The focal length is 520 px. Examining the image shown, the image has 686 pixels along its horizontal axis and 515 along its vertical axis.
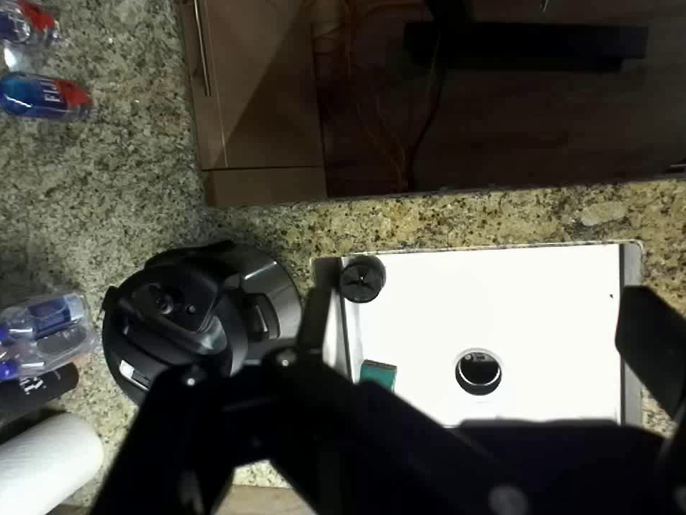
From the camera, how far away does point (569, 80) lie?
4.869 ft

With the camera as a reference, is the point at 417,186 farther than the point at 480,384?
Yes

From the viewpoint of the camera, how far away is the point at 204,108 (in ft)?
3.203

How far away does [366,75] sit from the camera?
164.9cm

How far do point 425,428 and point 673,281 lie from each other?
79.8 centimetres

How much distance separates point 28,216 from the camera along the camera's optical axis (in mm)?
1054

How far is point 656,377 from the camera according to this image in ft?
0.437

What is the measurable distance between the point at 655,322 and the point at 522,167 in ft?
5.019

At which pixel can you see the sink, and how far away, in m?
[529, 308], 0.954 m

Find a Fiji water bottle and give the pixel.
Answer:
(41,96)

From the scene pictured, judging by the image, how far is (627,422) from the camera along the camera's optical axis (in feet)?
2.880

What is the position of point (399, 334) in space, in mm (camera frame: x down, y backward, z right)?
(154, -1046, 113)

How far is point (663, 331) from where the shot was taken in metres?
0.129

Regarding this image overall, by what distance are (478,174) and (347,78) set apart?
514mm

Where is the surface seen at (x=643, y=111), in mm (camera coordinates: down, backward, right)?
(-417, -1435, 856)

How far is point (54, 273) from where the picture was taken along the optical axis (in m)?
1.063

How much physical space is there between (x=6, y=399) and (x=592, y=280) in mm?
1048

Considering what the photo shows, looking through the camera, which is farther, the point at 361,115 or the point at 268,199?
the point at 361,115

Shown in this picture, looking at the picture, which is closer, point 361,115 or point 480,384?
point 480,384

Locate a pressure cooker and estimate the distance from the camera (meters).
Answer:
(168, 314), 0.688 meters
